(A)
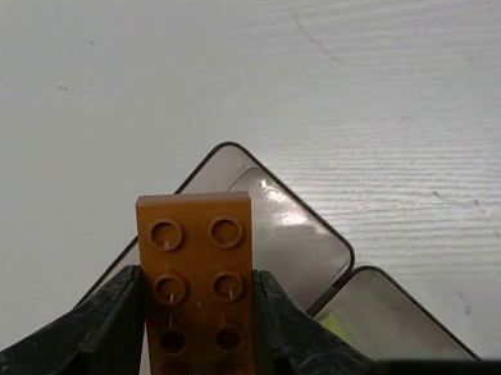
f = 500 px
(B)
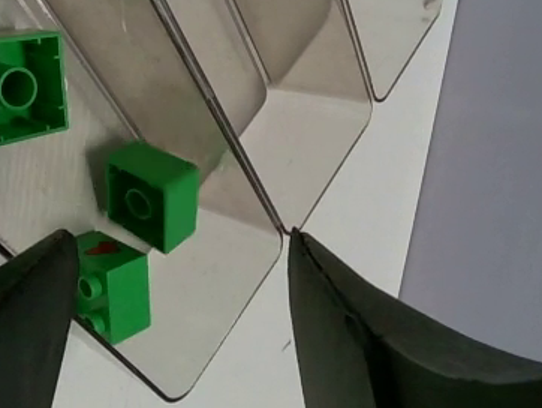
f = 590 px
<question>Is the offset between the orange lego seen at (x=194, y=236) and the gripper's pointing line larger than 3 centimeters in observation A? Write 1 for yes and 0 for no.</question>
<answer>0</answer>
